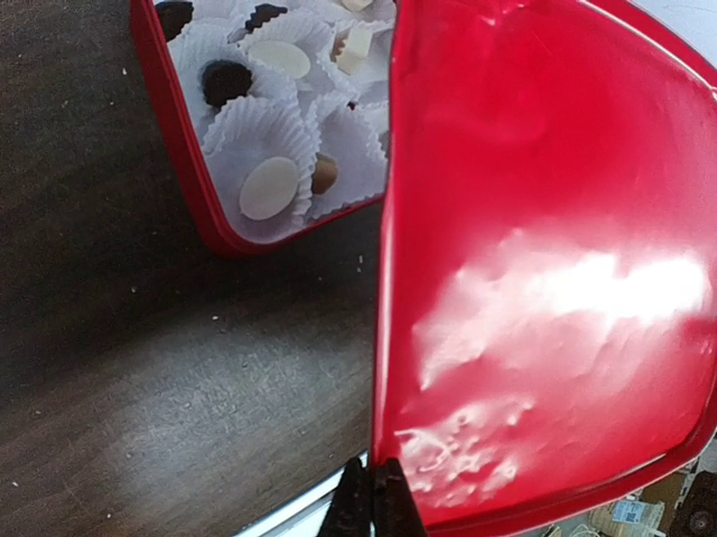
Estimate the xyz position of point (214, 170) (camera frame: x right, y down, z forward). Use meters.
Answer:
(-0.077, -0.055, 0.174)

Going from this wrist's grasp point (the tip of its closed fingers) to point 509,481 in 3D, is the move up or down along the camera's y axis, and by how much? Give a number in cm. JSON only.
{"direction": "down", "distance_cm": 1.9}

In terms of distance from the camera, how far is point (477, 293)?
10.9 centimetres

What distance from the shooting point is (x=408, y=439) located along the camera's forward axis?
106 millimetres

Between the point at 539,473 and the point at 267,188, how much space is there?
7.36 inches

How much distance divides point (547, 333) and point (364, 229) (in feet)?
0.524

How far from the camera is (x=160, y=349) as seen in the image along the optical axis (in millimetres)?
182

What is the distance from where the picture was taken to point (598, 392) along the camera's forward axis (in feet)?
0.385

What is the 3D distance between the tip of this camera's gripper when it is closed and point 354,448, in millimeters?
169

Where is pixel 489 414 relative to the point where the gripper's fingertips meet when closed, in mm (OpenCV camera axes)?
(38, -10, 18)

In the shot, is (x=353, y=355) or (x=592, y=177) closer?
(x=592, y=177)

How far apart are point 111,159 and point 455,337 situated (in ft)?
0.631

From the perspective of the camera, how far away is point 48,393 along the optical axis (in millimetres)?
146

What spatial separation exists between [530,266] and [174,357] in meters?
0.181

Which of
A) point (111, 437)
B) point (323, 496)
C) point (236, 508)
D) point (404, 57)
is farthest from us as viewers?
point (323, 496)

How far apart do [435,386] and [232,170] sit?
0.484 ft

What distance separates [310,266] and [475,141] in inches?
5.72

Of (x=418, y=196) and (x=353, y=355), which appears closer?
(x=418, y=196)

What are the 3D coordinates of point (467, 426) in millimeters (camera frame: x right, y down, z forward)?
(31, 46, 110)

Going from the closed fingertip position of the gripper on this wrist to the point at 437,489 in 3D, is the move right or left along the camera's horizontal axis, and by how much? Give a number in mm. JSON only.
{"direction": "right", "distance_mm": 22}

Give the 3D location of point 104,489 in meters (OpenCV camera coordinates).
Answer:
(-0.152, 0.121, 0.158)

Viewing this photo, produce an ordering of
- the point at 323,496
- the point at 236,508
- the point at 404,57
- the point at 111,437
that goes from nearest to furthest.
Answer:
the point at 404,57 < the point at 111,437 < the point at 236,508 < the point at 323,496

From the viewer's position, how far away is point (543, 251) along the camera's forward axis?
0.112 meters

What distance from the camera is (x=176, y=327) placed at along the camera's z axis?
187mm

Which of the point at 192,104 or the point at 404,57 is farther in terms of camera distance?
the point at 192,104

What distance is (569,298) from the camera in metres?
0.114

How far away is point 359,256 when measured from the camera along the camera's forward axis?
0.816 feet
